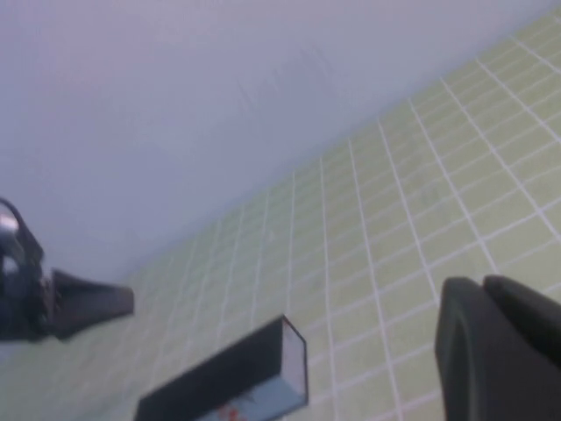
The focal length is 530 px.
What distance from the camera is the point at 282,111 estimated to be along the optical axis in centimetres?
75.9

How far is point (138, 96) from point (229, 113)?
0.129 meters

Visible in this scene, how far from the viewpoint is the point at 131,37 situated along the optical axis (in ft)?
2.318

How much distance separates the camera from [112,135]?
78.3 cm

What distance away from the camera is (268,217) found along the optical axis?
2.386ft

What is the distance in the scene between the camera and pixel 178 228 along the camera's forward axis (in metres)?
0.866

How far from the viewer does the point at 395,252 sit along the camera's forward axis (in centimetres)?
47.5

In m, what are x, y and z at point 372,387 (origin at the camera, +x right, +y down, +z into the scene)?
(0.067, 0.119, 0.382)

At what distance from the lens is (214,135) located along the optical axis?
0.780m

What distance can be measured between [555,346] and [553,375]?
15 mm

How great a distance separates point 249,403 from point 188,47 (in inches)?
19.22

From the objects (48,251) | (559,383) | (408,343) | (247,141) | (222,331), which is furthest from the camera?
(48,251)

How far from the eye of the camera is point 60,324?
18.15 inches

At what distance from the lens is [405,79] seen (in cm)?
73.1

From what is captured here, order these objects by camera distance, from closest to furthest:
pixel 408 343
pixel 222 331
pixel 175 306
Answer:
pixel 408 343 → pixel 222 331 → pixel 175 306

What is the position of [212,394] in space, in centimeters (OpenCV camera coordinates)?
(-5.3, 14.0, 43.2)

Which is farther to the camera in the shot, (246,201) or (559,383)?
(246,201)

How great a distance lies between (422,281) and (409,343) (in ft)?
0.189

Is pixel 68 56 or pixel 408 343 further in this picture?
pixel 68 56

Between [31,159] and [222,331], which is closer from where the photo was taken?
[222,331]

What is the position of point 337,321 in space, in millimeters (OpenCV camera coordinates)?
(50, 86, 457)

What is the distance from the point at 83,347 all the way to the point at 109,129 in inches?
12.88

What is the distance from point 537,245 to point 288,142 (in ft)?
1.503
